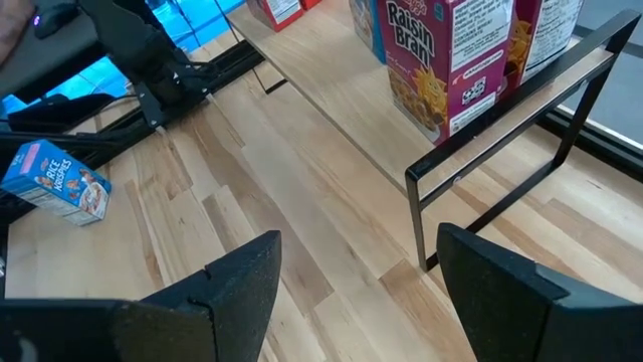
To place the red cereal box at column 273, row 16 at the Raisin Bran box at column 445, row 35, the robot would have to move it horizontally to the right in the image.
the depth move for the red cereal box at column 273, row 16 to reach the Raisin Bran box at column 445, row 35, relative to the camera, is closer
